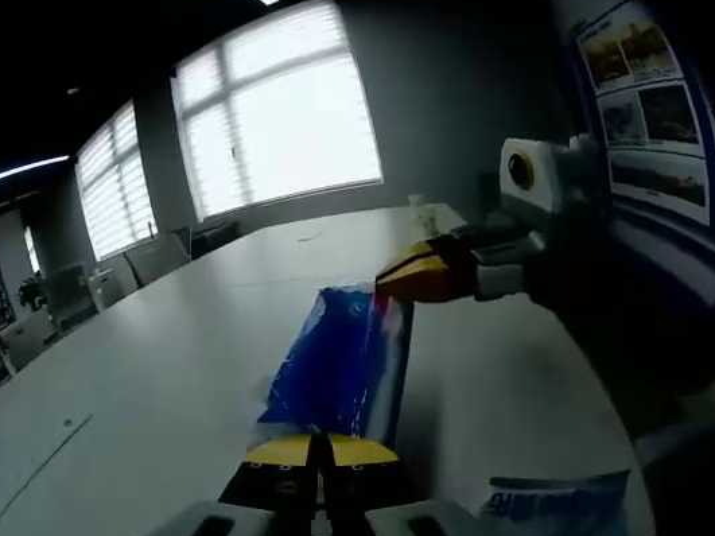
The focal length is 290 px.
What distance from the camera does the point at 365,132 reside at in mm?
2045

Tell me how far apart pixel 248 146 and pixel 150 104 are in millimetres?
1578

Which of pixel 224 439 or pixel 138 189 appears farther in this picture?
pixel 138 189

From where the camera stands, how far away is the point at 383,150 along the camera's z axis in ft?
6.619

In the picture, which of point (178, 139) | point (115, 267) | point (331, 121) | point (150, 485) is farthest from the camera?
point (115, 267)

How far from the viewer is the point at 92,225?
9.844 ft

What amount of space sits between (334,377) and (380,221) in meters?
1.040

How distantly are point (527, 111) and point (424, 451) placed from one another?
234.0cm

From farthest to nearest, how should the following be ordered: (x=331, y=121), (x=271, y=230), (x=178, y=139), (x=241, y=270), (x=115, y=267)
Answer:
(x=115, y=267), (x=178, y=139), (x=331, y=121), (x=271, y=230), (x=241, y=270)

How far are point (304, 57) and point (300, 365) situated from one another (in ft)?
8.451

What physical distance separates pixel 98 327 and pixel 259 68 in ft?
8.067

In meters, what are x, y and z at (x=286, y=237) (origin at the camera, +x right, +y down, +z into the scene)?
(-0.302, -0.133, 1.192)

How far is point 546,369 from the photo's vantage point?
219 mm

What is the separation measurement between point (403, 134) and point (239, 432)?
2126mm

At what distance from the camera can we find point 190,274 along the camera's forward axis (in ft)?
2.950

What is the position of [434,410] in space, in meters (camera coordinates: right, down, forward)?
(0.066, 0.114, 0.208)

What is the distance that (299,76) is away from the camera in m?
1.973

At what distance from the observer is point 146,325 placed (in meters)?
0.487

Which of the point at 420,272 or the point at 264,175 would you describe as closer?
the point at 420,272

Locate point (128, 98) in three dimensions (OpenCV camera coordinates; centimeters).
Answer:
(-275.9, -230.8, 225.5)

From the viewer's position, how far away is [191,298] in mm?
610

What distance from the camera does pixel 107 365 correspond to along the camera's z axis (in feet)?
1.098

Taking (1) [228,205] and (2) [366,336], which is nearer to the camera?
(2) [366,336]
